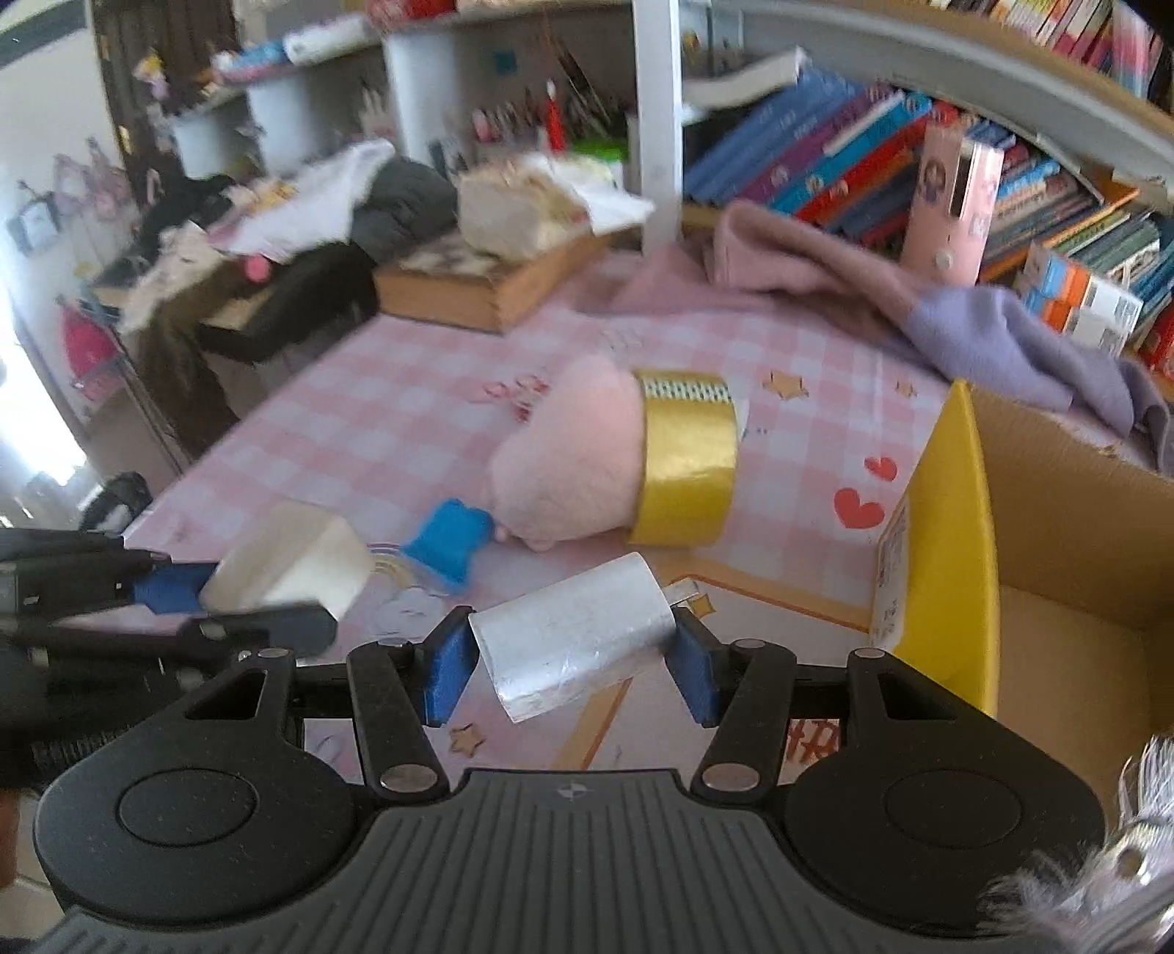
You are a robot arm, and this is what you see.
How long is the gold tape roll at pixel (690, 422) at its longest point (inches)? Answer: around 3.3in
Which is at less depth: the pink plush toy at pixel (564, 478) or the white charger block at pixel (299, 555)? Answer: the white charger block
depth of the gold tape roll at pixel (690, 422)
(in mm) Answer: around 241mm
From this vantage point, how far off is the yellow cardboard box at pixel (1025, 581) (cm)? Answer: around 23.9cm
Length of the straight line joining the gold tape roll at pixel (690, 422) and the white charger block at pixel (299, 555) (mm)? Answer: around 170mm
